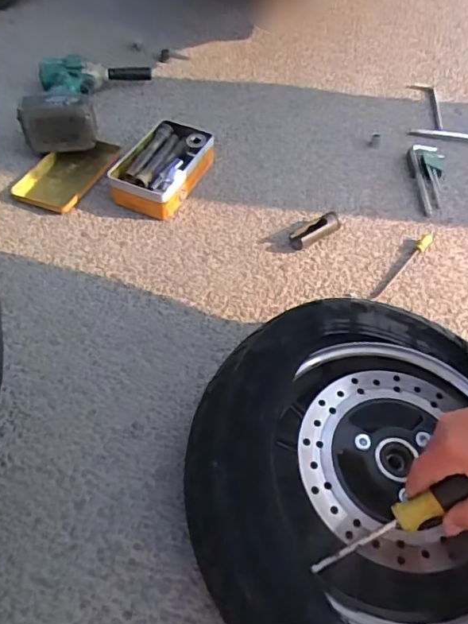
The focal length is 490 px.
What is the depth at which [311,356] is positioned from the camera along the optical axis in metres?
0.52

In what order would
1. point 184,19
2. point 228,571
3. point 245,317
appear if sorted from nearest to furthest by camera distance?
point 228,571, point 245,317, point 184,19

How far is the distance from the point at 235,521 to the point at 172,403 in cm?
18.2

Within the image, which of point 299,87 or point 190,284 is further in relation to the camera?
point 299,87

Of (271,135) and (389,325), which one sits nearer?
(389,325)

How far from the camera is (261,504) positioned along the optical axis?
1.364 feet

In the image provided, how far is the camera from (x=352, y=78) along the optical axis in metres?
0.98

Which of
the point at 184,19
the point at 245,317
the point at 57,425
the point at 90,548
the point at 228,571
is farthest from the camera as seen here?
the point at 184,19

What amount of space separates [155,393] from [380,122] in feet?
2.17

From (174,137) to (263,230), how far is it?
22.2cm

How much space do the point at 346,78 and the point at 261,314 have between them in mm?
619

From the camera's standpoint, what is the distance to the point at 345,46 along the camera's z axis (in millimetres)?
1046

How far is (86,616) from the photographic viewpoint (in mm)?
433

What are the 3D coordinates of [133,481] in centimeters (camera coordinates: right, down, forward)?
(-10.4, 17.4, 50.3)

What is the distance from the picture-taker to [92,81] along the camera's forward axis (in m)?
0.87

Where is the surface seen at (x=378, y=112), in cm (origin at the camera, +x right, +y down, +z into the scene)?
(27.2, -37.5, 91.4)

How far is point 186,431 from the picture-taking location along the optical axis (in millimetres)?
538

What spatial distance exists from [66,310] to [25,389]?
115 millimetres

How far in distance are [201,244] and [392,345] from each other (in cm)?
30.8

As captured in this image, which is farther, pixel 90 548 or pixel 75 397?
pixel 75 397

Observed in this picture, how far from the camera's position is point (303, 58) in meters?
1.02

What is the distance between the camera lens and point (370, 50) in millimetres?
1045

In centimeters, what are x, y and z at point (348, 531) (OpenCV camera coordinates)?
(9.4, 18.0, 40.3)
